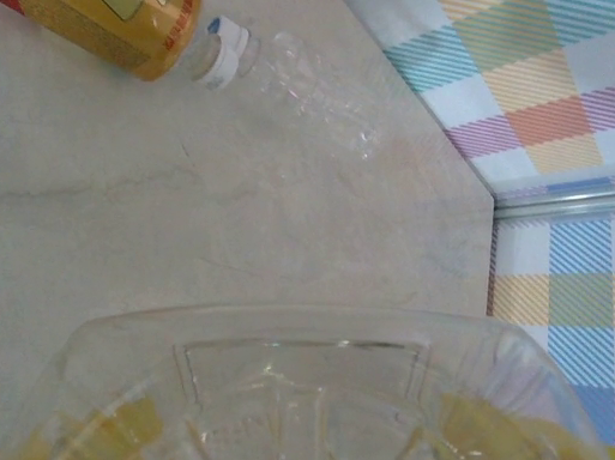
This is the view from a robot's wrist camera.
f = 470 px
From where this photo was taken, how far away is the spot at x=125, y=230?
28.2 centimeters
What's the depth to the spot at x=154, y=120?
30.6 centimeters
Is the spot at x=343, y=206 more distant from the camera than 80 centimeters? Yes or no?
No
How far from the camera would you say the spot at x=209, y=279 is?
32.8 centimeters
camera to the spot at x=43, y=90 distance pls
25.2 centimeters
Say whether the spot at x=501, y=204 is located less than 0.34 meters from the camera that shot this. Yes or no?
No
